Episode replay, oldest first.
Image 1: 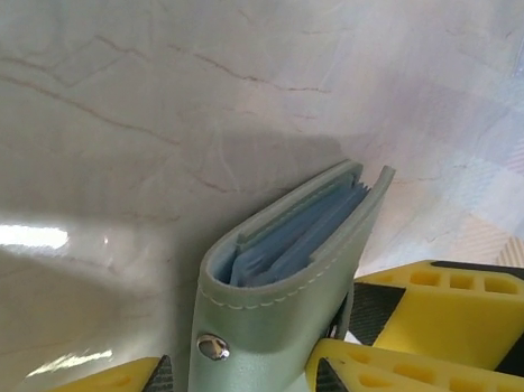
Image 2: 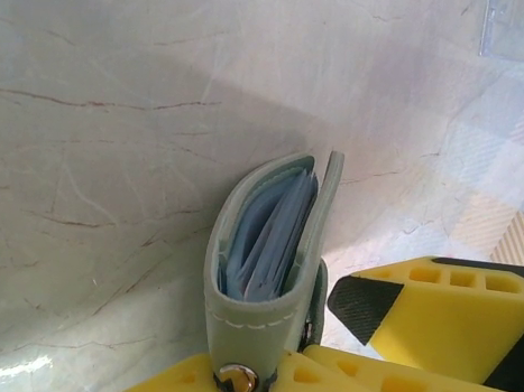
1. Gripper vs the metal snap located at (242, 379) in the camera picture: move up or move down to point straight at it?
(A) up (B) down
(A)
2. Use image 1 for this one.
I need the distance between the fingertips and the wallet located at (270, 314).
0.7 inches
